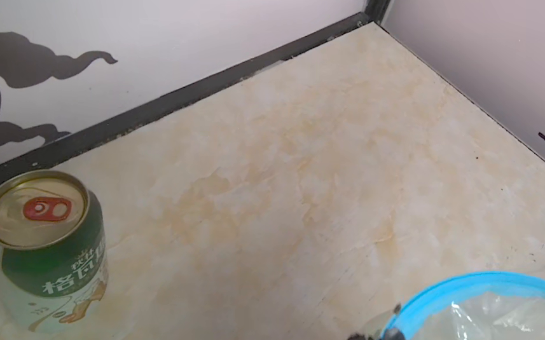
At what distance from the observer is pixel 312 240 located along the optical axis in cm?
46.1

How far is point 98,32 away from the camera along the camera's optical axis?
1.514 feet

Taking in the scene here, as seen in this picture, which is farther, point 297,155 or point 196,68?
point 196,68

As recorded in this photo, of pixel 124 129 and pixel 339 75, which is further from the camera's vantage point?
pixel 339 75

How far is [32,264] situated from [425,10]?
26.44 inches

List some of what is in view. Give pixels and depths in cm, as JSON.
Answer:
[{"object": "upright green drink can", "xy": [43, 250], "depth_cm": 29.9}]

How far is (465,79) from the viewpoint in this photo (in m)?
0.718

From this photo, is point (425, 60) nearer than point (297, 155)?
No

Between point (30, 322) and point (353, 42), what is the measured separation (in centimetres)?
52.9

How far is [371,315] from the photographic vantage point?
1.392 feet

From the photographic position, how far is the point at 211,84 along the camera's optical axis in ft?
1.889

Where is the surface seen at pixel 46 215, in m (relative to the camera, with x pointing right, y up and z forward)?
(-0.134, -0.023, 0.309)

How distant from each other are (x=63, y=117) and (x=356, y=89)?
1.173 feet

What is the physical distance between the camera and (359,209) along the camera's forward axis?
1.618ft

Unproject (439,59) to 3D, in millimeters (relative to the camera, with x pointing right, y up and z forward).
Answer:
(315, 195, 741)

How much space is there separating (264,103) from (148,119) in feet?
0.445

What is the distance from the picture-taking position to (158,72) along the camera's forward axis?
0.543 meters

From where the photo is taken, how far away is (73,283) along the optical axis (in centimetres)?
33.3
